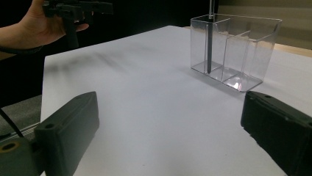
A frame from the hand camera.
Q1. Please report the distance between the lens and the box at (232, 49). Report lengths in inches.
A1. Close to 9.3 inches.

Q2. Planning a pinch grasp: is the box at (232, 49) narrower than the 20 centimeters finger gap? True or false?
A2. True

